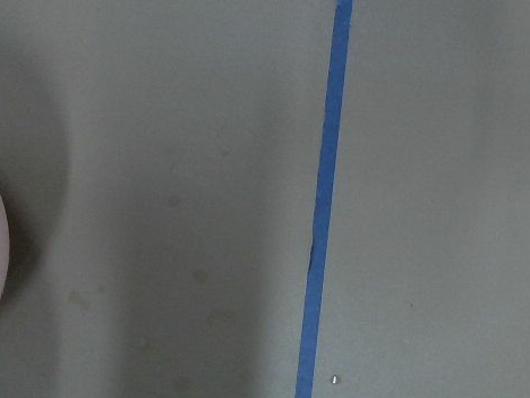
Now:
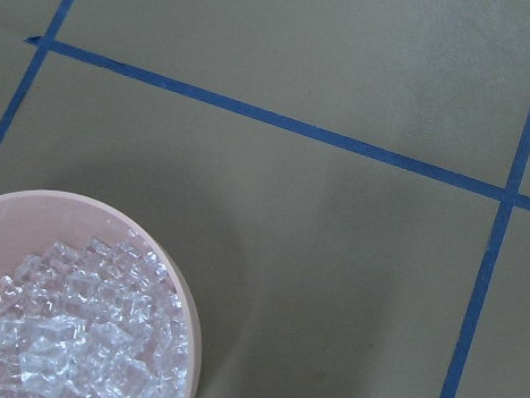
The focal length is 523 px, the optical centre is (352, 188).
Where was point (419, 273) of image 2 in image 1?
[262, 54]
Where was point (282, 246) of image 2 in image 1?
[87, 62]
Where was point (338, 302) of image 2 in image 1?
[173, 112]
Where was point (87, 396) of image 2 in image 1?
out of view
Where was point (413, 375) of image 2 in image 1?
[282, 173]
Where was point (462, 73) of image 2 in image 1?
out of view
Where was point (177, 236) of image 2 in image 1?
out of view
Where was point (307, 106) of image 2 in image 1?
out of view
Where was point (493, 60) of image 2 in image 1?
out of view
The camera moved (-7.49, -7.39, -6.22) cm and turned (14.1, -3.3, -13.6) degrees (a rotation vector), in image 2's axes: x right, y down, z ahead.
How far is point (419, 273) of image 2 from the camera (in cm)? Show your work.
In image 1: (262, 54)
Lens distortion: small
Corrected for the turn = (262, 54) rotated by (-14.1, 3.3, 13.6) degrees = (313, 172)
Disparity in x = 313 - 419 = -106 px
Pixels from centre = 313 - 352 = -39 px
Depth = (focal length * move right - pixels from centre * move ahead) / disparity = (523 * (-7.49) - (-39) * (-6.22)) / (-106) = (-3917.27 - 242.58) / (-106) = -4159.85 / (-106) = 39.2 cm
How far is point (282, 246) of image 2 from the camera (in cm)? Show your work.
In image 1: (87, 62)
Lens distortion: small
Corrected for the turn = (87, 62) rotated by (-14.1, 3.3, 13.6) degrees = (153, 142)
Disparity in x = 153 - 282 = -129 px
Pixels from centre = 153 - 352 = -199 px
Depth = (focal length * move right - pixels from centre * move ahead) / disparity = (523 * (-7.49) - (-199) * (-6.22)) / (-129) = (-3917.27 - 1237.78) / (-129) = -5155.05 / (-129) = 40.0 cm
